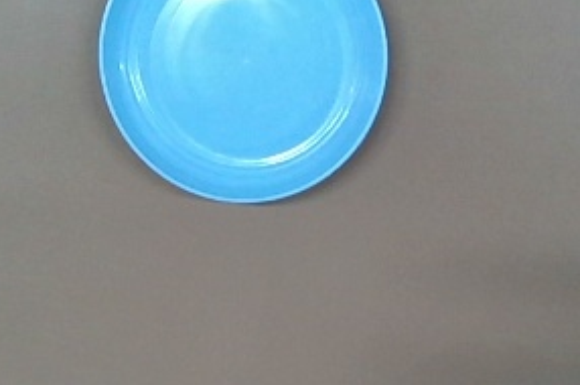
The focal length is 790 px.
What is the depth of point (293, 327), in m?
0.60
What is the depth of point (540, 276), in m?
0.58
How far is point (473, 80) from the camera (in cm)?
55.5
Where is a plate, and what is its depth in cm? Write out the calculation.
Pixel: (244, 33)
Endpoints: (100, 55), (386, 55)
Apparent size = 386 − 100 = 286 px
Actual size ≈ 19.6 cm
Depth = focal length × actual size / apparent size = 790 × 19.6 / 286 = 54.1 cm
